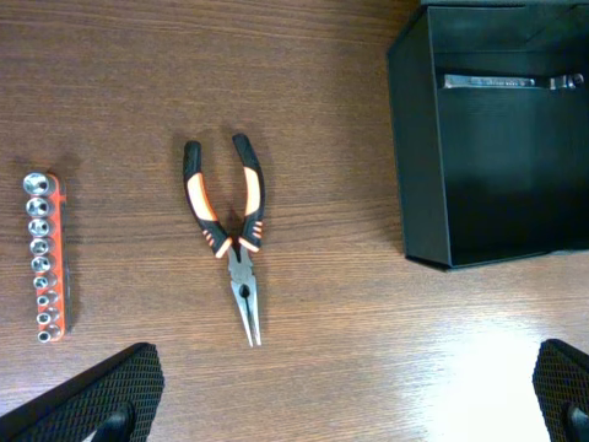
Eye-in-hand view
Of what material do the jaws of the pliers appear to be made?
Grey metal
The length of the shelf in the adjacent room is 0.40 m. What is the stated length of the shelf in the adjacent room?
0.40 m
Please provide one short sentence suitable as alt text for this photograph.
Pliers, a row of sockets on a rail and a dark open box holding a wrench are arranged on a wooden surface.
I need to line up with the socket rail at (49, 257). How far sideways? Answer in a sentence.
The arm's lateral step to align the jaws with the socket rail at (49, 257) is 213 mm to the left.
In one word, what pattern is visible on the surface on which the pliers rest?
Woodgrain
